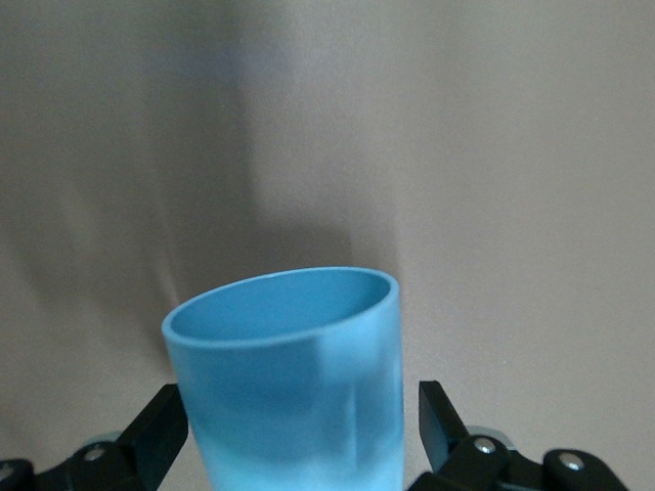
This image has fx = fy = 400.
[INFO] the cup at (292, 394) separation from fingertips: 5.6 cm
